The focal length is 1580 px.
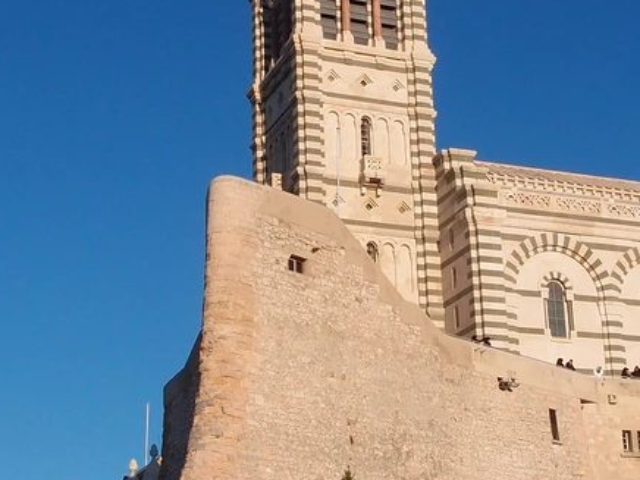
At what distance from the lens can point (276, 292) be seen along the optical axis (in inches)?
1080

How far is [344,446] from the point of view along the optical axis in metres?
27.2

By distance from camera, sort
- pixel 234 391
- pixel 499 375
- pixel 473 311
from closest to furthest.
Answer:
1. pixel 234 391
2. pixel 499 375
3. pixel 473 311

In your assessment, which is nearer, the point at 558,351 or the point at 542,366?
the point at 542,366

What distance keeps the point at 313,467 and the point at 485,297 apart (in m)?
12.9

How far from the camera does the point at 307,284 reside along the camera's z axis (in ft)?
92.2

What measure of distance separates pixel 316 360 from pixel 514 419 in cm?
595

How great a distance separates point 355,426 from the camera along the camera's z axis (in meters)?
27.6

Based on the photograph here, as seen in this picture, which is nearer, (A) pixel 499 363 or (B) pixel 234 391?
(B) pixel 234 391

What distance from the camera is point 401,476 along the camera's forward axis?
27971 millimetres

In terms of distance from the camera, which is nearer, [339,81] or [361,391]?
[361,391]

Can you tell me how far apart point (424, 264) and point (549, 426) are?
28.4ft

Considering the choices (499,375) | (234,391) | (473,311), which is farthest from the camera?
(473,311)

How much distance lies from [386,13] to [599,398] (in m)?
14.5

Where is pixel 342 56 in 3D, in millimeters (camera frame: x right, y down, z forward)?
(613, -4908, 42281)

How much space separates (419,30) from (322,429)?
18.9 metres

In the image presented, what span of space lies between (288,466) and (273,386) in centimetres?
137

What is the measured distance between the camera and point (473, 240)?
39.0 m

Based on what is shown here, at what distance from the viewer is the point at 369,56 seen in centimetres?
4252

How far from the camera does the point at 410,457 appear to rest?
28.3 meters

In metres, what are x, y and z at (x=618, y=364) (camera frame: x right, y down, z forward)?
(7.55, 3.15, 39.48)

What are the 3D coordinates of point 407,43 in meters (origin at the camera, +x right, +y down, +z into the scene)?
(2.39, -5.38, 43.11)

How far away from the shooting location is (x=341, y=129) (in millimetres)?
41263
